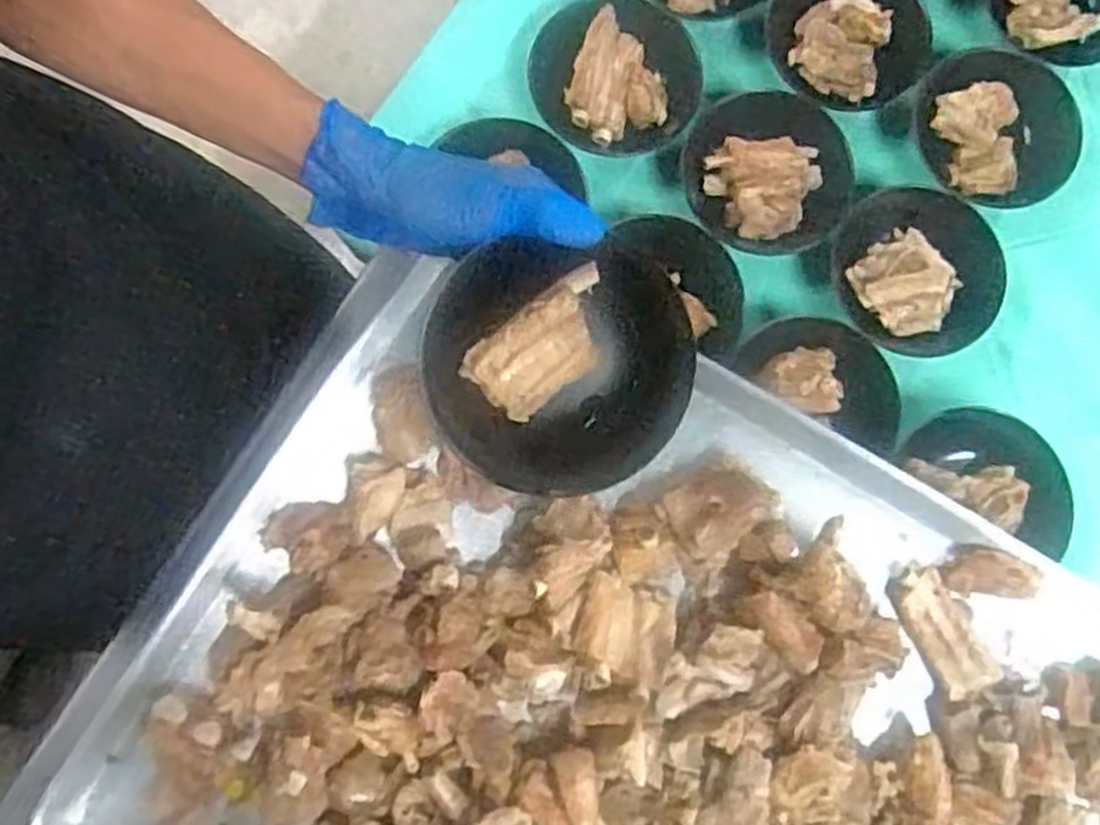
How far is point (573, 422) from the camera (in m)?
0.461
